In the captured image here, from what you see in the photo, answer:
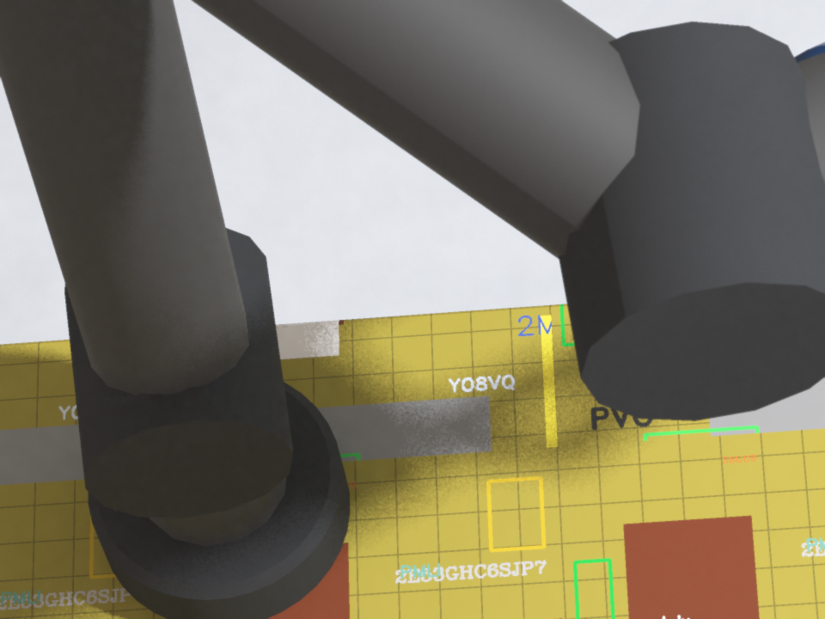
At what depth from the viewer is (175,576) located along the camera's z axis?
1411 mm

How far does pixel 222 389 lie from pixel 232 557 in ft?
0.400

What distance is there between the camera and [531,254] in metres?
2.530

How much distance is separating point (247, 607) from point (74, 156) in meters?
0.303

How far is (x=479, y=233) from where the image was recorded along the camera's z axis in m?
2.542

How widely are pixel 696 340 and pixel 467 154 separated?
79 mm

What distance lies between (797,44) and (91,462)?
53.07 inches

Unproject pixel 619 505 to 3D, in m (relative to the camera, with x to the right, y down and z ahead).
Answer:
(0.080, 0.076, 1.446)

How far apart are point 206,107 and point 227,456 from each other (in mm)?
1302

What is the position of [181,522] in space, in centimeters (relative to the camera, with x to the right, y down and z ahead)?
(-8.7, 8.0, 140.2)

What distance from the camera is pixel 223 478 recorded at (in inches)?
52.82

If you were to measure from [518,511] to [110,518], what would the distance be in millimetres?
158

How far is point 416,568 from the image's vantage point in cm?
144.1

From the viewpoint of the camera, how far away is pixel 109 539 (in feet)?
4.667

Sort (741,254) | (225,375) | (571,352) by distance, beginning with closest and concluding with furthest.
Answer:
(741,254)
(225,375)
(571,352)

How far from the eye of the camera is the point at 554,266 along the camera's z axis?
99.35 inches

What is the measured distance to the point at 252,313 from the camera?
4.389 ft

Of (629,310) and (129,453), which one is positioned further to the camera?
(129,453)

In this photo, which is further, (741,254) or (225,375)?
(225,375)

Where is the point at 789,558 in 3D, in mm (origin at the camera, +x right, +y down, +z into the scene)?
(144, 95, 1428)

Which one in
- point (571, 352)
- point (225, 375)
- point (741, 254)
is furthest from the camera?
point (571, 352)

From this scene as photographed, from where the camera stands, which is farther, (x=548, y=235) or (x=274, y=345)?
(x=274, y=345)

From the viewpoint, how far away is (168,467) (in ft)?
4.357
